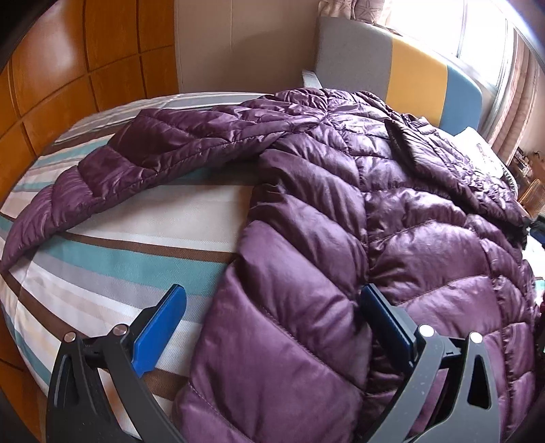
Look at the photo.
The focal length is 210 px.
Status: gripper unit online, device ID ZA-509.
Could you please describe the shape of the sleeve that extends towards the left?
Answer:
The sleeve is long and narrow, with a gentle curve.
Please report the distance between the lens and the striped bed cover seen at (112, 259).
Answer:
13.1 centimetres
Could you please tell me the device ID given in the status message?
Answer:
The device ID is ZA-509.
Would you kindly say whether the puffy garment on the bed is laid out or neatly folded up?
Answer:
It is laid out across the bed with one sleeve stretched to the side.
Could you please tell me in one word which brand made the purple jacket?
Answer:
Unknown
